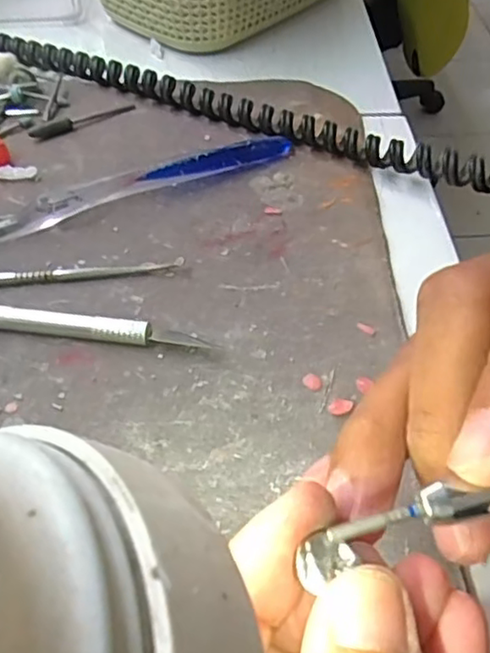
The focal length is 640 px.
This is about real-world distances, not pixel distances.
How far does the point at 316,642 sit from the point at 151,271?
6.28 inches

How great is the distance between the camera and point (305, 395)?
8.06 inches

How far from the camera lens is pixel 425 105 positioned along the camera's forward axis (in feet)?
5.546

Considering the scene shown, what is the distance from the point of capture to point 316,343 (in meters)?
0.218

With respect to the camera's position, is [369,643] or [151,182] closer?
[369,643]

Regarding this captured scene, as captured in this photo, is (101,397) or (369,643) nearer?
(369,643)

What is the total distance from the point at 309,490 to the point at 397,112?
0.847 feet

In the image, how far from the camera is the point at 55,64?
1.103ft

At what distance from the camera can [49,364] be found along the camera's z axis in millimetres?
215

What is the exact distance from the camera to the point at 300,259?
243mm

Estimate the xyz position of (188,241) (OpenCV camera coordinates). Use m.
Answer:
(-0.022, -0.034, 0.251)

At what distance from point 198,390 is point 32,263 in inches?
3.46

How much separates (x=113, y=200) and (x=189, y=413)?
10.7 cm

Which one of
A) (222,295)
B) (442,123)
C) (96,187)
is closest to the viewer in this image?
(222,295)

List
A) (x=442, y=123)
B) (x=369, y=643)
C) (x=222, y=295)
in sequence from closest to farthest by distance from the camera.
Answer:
(x=369, y=643)
(x=222, y=295)
(x=442, y=123)

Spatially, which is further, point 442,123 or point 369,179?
point 442,123

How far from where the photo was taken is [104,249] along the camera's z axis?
0.823 ft

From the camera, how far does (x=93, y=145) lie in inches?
11.61

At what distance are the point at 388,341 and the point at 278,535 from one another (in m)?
0.121

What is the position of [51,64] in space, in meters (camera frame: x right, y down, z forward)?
(-0.103, -0.140, 0.337)

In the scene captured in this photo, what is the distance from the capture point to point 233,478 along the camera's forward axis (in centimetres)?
18.8

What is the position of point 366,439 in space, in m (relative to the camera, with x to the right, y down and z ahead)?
(0.024, 0.022, 0.126)

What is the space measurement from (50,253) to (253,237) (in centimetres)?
7.9
